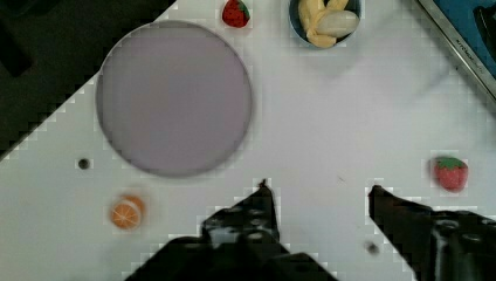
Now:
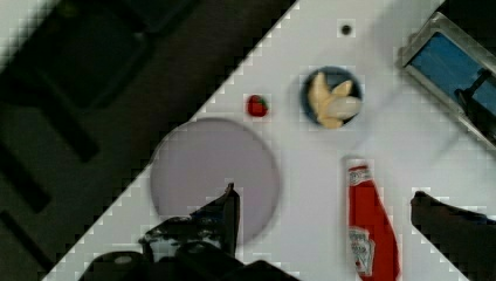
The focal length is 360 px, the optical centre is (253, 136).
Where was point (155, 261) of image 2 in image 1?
on the gripper
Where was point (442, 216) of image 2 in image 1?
on the gripper
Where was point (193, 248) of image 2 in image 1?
on the gripper
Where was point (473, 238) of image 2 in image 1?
on the gripper
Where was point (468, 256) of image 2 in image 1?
on the gripper
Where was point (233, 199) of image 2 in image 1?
on the gripper
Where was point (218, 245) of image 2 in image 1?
on the gripper
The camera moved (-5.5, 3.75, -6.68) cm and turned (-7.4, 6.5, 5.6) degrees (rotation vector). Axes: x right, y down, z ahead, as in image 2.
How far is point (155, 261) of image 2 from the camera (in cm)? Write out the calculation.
Same point in image 1: it moves with the camera, so can't triangulate
Estimated depth ≈ 10.4 cm
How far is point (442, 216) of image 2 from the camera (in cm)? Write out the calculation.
Same point in image 1: it moves with the camera, so can't triangulate
Estimated depth ≈ 14.5 cm
